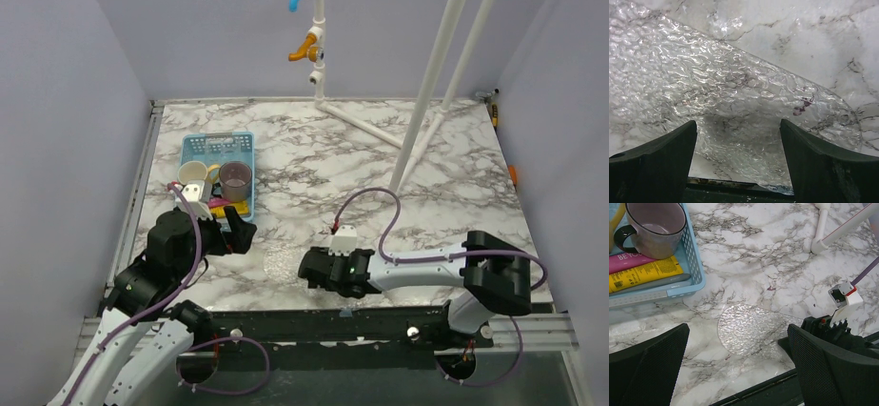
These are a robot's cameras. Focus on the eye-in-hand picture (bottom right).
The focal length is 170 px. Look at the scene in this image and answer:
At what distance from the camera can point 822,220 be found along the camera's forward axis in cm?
54.4

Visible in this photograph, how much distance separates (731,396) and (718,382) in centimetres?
4.1

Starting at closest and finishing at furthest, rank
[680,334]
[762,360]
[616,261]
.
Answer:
[680,334]
[616,261]
[762,360]

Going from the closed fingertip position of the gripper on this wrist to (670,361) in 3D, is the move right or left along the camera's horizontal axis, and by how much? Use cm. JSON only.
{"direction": "left", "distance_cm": 4.5}

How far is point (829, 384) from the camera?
0.077m

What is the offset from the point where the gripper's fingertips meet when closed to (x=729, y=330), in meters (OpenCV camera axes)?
(-0.030, 0.033, 0.219)

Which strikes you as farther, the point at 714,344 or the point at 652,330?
the point at 714,344

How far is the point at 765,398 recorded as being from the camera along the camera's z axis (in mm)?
366

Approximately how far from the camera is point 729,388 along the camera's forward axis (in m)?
0.342

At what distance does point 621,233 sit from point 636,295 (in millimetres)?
93

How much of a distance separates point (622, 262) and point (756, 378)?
35.1cm

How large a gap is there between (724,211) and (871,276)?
0.585 m

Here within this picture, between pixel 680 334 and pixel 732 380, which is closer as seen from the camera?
pixel 680 334

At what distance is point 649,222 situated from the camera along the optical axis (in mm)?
327

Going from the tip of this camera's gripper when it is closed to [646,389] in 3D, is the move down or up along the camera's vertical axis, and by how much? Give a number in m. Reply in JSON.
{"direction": "down", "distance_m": 0.026}

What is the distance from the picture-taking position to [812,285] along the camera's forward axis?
49.4 cm

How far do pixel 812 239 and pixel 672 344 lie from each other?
1.838ft

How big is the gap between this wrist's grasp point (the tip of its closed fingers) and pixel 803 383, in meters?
0.068

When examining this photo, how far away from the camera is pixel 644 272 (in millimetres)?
305

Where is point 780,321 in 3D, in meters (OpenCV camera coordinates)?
(0.091, 0.039, 0.423)

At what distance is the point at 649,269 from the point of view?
31.1 cm

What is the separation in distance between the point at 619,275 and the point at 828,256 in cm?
57.5

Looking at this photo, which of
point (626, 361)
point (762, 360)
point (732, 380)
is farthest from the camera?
point (762, 360)

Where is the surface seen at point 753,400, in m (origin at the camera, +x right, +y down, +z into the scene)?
(0.018, 0.202, 0.356)

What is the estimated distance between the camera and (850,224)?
404 millimetres

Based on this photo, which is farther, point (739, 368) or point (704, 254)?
point (704, 254)

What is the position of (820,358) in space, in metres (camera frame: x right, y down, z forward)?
(0.039, 0.027, 0.086)
